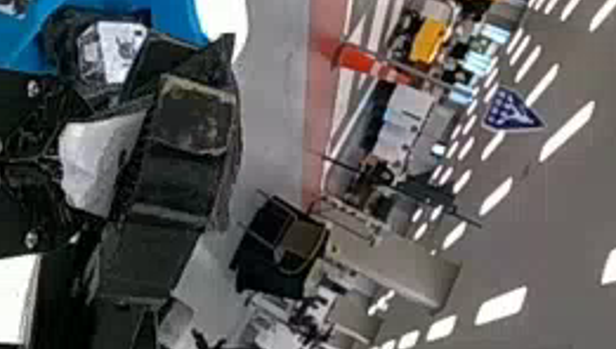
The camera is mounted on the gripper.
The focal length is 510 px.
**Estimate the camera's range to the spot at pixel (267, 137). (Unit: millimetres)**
Close to 4168 mm.

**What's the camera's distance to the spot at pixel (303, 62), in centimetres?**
Its depth is about 415.5 cm.

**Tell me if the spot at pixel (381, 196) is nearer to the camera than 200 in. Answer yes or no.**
no

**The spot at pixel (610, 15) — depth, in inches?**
I'd say 259.5 in.

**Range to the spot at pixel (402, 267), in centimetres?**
Maybe 755.0 cm.

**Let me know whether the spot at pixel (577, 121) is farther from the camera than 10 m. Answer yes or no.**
no

